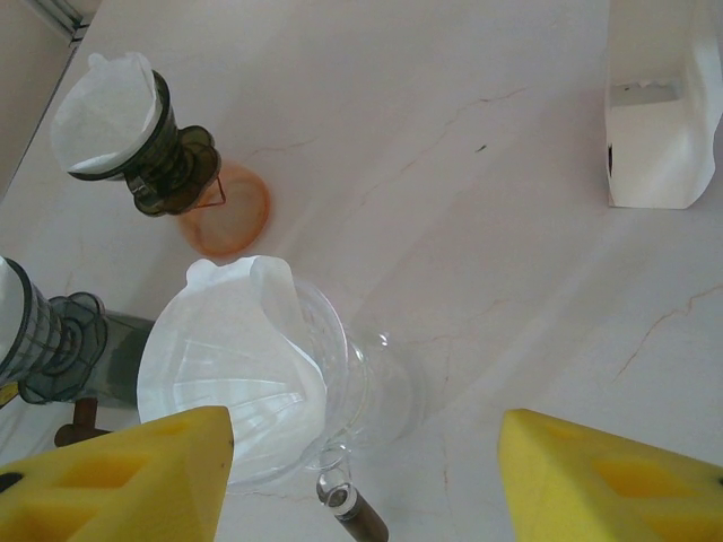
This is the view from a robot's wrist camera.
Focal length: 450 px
Out of the coffee filter at (227, 361) and the spot at pixel (181, 103), which one is the farther away?

spot at pixel (181, 103)

Out of the spot at pixel (598, 464) and the spot at pixel (173, 259), which one is the farther away?

spot at pixel (173, 259)

Out of the spot at pixel (255, 279) and the spot at pixel (150, 37), which one is the farther away?

spot at pixel (150, 37)

Distance from camera to the spot at pixel (449, 150): does it exceed 60 centimetres? (yes/no)

no

Less than 70 centimetres from the camera: is that where the spot at pixel (399, 55) is? (yes/no)

yes

Can you measure the coffee filter at (227, 361) to the spot at pixel (150, 37)? (Unit: cm) A rough figure will do. Number only.

64

